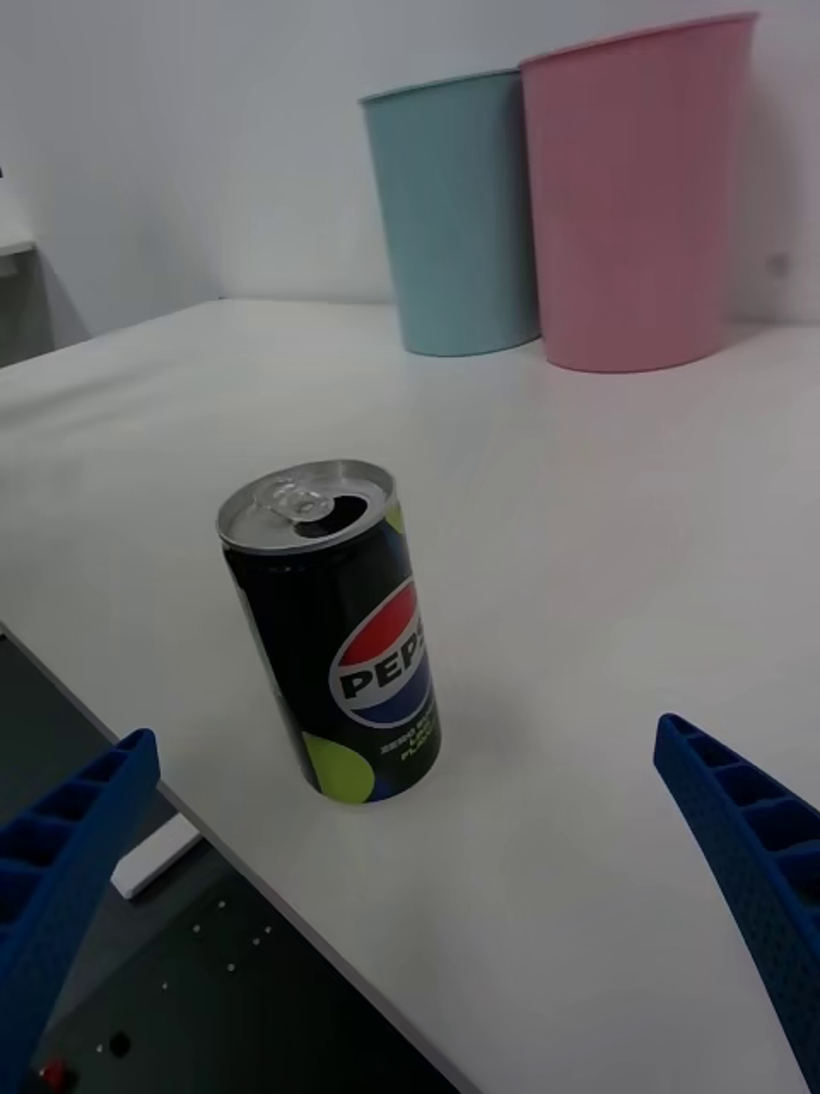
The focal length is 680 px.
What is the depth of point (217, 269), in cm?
110.8
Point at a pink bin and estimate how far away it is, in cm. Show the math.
Pixel: (632, 168)
Edges: (533, 204), (733, 189)
Size in pixels = √((733 - 533)² + (204 - 189)²) = 201 px
Physical size ≈ 14.3 cm
Distance from the camera = focal length × physical size / size in pixels = 680 × 14.3 / 201 = 48.4 cm
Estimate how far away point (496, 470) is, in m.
0.421
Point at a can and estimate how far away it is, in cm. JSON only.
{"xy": [325, 578], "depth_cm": 17.5}
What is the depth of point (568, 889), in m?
0.187
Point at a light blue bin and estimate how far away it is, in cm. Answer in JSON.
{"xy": [451, 180], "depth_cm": 55.6}
